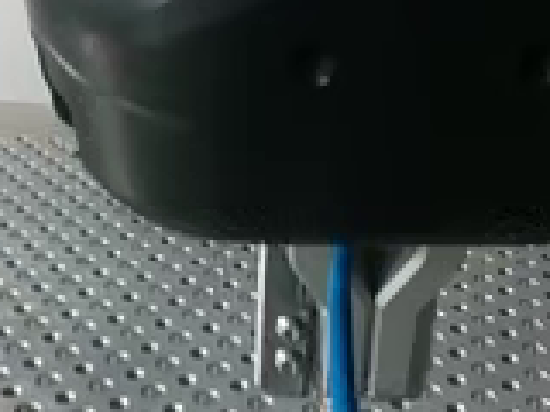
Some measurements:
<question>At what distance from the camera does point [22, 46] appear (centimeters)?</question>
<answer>116.5 centimeters</answer>
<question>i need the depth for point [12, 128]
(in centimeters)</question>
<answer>64.2 centimeters</answer>
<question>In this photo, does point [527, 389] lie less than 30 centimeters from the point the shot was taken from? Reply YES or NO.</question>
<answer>NO</answer>
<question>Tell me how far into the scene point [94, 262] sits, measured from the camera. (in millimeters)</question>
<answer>476 millimeters</answer>
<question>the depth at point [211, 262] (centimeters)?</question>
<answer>47.8 centimeters</answer>
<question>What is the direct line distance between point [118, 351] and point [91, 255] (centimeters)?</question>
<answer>8.9 centimeters</answer>
